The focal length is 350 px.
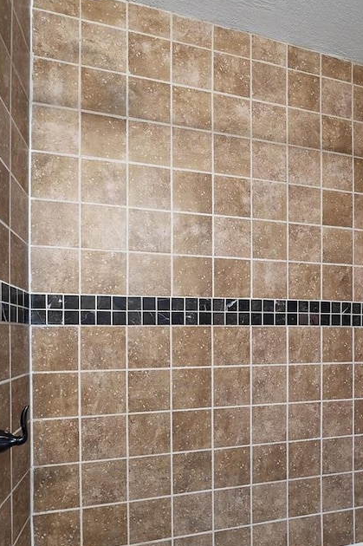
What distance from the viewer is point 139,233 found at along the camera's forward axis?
50.7 inches

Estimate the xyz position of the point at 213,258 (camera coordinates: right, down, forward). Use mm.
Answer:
(124, -42, 1334)

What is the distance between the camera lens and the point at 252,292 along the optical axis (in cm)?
135

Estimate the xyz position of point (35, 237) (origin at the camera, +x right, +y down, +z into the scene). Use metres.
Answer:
(-0.48, -0.10, 1.22)

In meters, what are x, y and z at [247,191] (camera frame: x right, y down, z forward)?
(0.26, -0.30, 1.41)

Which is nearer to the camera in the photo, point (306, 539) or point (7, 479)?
point (7, 479)

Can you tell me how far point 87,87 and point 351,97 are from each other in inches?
42.6

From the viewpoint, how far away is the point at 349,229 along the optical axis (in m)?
1.49

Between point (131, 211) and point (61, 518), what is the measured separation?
109cm

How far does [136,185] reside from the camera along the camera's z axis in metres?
1.31

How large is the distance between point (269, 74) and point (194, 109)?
0.36 metres

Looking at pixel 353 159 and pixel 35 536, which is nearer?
pixel 35 536

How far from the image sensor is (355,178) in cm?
153

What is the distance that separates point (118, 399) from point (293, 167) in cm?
114

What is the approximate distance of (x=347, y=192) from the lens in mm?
1515

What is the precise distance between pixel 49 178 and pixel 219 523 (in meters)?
1.39

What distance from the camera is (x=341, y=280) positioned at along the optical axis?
4.74ft

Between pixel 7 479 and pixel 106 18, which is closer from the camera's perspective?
pixel 7 479

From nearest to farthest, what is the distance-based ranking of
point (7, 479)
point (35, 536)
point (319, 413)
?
point (7, 479) → point (35, 536) → point (319, 413)

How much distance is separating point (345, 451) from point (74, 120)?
5.38 ft

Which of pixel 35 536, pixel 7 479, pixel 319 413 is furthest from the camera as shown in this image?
pixel 319 413

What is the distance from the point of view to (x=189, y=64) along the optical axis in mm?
1430

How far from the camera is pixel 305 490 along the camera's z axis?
1.27m
